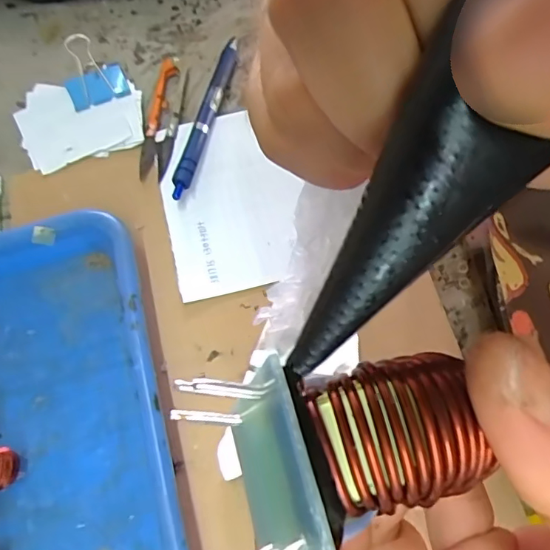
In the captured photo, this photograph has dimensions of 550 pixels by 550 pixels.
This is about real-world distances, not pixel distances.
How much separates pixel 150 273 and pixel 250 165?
101mm

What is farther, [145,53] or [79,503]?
[145,53]

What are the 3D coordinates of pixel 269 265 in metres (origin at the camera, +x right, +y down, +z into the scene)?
(-0.004, -0.006, 0.330)

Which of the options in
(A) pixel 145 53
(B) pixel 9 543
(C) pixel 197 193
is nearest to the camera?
(B) pixel 9 543

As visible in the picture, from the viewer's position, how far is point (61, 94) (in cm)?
37.0

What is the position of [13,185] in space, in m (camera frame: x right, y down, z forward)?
(-0.180, -0.061, 0.360)

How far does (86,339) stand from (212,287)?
81 millimetres

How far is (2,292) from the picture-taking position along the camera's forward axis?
1.071 ft

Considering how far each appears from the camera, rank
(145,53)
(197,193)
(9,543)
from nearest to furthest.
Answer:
(9,543) < (197,193) < (145,53)

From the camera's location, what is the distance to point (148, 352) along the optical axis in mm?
281

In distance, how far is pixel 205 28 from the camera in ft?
1.319

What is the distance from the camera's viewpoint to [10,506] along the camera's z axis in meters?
0.290

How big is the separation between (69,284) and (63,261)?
0.016 m

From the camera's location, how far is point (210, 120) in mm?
358

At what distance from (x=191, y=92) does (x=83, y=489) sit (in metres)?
0.274

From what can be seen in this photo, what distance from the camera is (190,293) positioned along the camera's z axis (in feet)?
1.062

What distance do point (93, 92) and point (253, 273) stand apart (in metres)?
0.174

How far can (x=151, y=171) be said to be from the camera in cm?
35.1

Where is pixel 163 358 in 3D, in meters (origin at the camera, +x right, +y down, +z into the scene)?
(-0.067, 0.051, 0.313)

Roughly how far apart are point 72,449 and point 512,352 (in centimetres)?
28.4

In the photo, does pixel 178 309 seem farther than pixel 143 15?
No

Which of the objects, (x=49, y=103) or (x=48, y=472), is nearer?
(x=48, y=472)

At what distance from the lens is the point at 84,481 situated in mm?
290
